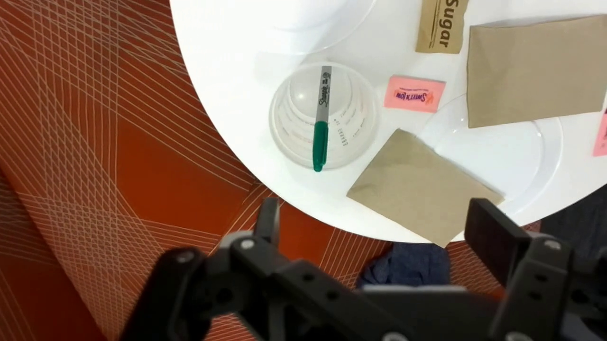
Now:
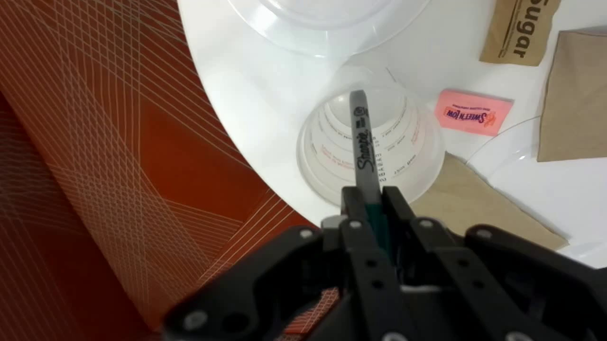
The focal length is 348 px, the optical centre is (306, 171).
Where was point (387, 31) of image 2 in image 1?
[343, 31]
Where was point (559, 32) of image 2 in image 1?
[470, 26]
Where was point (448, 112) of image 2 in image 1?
[397, 94]
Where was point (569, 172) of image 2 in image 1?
[495, 138]
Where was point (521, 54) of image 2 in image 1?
[445, 44]
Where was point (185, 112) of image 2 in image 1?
[162, 129]
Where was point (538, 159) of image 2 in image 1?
[469, 126]
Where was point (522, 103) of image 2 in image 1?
[451, 83]
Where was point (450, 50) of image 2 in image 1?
[393, 44]
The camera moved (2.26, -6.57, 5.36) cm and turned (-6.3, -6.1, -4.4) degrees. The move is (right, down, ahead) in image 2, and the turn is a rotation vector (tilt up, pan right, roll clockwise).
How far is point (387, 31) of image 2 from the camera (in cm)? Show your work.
Same point in image 1: (343, 31)
Lens distortion: small
Corrected for the turn = (343, 31) rotated by (6.3, 6.1, 4.4) degrees = (397, -14)
Disparity in y = -14 - 31 = -45 px
Pixels from centre = -14 - 171 = -185 px
Depth = (focal length · move down - pixels from centre · move ahead) / disparity = (348 · (-6.57) - (-185) · 5.36) / (-45) = (-2286.36 - (-991.6)) / (-45) = -1294.76 / (-45) = 28.8 cm
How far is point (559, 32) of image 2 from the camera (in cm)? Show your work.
Same point in image 1: (470, 26)
Lens distortion: small
Corrected for the turn = (470, 26) rotated by (6.3, 6.1, 4.4) degrees = (542, -16)
Disparity in y = -16 - 32 = -48 px
Pixels from centre = -16 - 171 = -187 px
Depth = (focal length · move down - pixels from centre · move ahead) / disparity = (348 · (-6.57) - (-187) · 5.36) / (-48) = (-2286.36 - (-1002.32)) / (-48) = -1284.04 / (-48) = 26.8 cm
